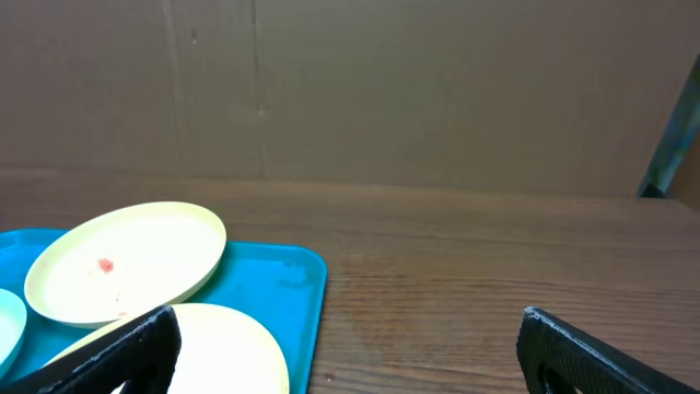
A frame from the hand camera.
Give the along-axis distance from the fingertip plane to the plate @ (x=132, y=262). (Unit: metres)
0.253 metres.
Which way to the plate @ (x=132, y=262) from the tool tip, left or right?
Left.
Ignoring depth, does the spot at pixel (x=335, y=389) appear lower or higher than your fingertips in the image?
Lower.
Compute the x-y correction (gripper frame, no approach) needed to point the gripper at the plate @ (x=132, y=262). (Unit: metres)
0.240 metres to the left, 0.159 metres down.
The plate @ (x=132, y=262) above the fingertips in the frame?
Yes.
